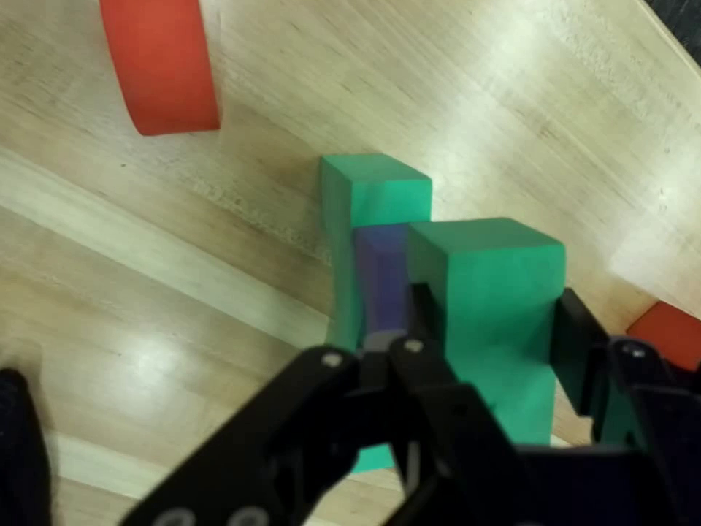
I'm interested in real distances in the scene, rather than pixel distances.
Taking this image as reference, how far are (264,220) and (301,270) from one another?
36 millimetres

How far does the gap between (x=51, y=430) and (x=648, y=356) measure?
0.32 m

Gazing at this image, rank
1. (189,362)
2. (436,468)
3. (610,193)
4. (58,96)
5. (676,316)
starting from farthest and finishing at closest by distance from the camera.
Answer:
(676,316)
(610,193)
(189,362)
(58,96)
(436,468)

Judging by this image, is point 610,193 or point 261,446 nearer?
point 261,446

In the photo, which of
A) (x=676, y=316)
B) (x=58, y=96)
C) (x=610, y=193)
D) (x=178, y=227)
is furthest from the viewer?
(x=676, y=316)

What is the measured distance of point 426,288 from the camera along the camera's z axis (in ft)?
0.51

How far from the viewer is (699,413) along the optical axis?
92 millimetres

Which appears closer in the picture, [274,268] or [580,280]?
[274,268]

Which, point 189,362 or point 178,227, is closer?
point 178,227

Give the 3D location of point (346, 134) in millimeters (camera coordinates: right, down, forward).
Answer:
(-2, -71, 294)

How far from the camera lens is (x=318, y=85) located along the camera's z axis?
283 mm

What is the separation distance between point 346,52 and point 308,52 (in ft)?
0.06

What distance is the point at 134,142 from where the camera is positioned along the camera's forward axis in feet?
0.90

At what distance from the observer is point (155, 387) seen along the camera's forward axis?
322 millimetres

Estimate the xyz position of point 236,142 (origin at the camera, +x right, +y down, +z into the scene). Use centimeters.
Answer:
(-5.8, -6.3, 28.5)

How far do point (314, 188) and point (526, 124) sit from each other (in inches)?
5.21

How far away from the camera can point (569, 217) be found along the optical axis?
342 mm

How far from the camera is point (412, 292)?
15.6cm

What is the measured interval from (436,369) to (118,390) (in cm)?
25.7

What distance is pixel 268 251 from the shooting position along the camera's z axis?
1.011ft

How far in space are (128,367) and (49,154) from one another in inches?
4.77

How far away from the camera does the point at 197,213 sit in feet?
0.96

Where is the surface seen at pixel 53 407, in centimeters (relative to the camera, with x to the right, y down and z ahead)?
(-16.4, 8.0, 31.4)
